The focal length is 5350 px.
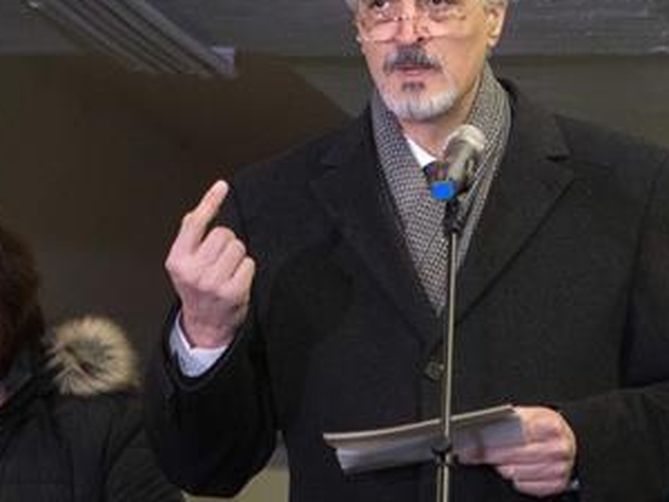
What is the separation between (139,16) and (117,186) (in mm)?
7259

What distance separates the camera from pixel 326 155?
6582mm

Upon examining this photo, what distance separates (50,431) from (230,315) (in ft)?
5.26

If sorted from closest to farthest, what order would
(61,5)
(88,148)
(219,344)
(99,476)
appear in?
1. (219,344)
2. (99,476)
3. (61,5)
4. (88,148)

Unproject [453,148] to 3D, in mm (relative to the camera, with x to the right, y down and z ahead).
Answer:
(131, -112, 5869)

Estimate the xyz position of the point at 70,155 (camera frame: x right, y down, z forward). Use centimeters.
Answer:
(-83, -30, 1676)

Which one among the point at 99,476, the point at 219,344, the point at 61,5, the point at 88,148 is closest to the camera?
the point at 219,344

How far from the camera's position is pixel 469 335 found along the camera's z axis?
6283 mm

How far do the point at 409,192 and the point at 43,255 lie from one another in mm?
11504

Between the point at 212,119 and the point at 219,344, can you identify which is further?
the point at 212,119

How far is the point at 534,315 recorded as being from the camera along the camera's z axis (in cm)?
630

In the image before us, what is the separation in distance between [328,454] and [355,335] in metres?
0.15

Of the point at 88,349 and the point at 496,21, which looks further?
the point at 88,349

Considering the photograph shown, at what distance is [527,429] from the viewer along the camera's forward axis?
19.1ft

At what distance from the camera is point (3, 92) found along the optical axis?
1590 centimetres

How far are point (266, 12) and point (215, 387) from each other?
4.38 meters

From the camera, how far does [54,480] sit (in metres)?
7.42

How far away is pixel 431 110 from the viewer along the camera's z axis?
20.2 ft

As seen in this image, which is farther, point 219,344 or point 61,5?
point 61,5

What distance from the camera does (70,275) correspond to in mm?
18320

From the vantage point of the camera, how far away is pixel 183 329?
238 inches

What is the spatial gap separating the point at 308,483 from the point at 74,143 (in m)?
10.5

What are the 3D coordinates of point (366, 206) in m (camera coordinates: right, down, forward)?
(0.04, -0.05, 6.43)
